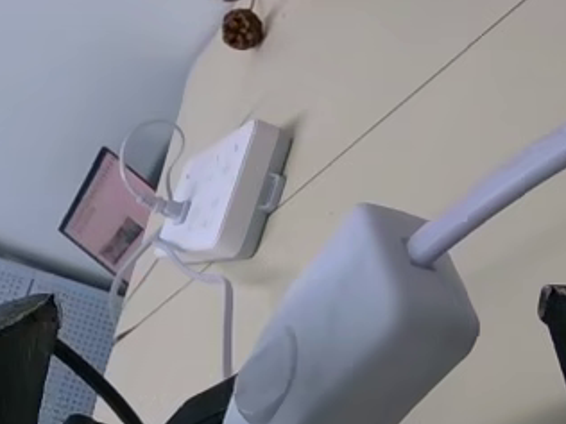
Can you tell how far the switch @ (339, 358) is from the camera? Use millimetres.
89 mm, roughly.
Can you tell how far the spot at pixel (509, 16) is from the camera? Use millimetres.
280 mm, roughly.
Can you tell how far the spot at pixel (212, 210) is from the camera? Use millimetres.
478 mm, roughly.
